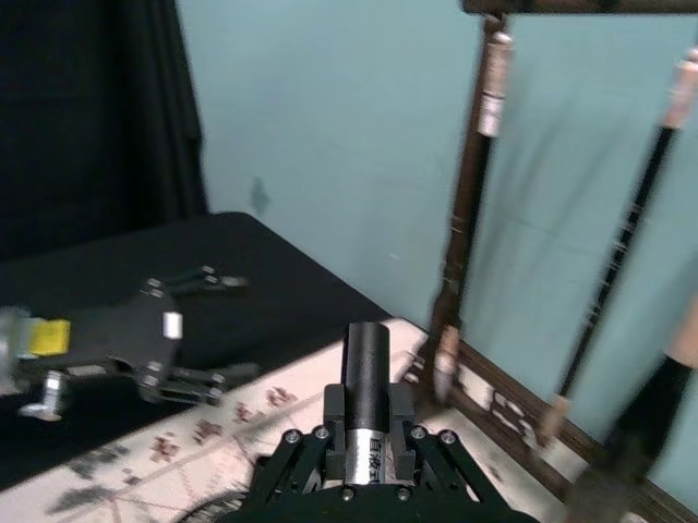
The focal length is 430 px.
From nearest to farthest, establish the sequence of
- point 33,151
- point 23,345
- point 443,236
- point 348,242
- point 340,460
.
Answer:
point 340,460 < point 23,345 < point 443,236 < point 348,242 < point 33,151

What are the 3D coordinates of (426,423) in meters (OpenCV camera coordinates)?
(0.074, 0.148, 0.392)

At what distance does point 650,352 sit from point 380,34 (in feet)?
1.256

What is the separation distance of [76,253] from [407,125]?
0.549 meters

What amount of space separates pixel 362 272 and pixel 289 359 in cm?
16.8

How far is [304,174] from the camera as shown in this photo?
2.064ft

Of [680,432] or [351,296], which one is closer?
[680,432]

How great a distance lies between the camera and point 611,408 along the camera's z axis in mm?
354

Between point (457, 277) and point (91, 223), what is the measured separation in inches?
33.24

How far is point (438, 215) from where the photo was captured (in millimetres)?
450

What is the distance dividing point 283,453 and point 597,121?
0.313 meters

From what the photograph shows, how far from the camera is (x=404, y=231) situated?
498 millimetres

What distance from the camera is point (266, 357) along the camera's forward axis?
466 mm

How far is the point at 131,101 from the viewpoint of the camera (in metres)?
0.843

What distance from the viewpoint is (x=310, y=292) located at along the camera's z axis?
0.578 metres

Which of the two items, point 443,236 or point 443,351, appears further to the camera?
point 443,236

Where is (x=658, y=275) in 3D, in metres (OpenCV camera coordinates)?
(0.223, 0.010, 0.305)

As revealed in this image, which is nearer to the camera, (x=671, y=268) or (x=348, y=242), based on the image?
(x=671, y=268)

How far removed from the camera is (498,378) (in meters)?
0.303

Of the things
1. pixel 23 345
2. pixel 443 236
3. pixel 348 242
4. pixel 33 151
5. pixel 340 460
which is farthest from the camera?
pixel 33 151

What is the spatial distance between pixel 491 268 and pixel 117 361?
1.071 feet

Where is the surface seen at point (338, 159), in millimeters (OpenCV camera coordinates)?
(-10, -133, 559)

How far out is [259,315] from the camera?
1.750 ft
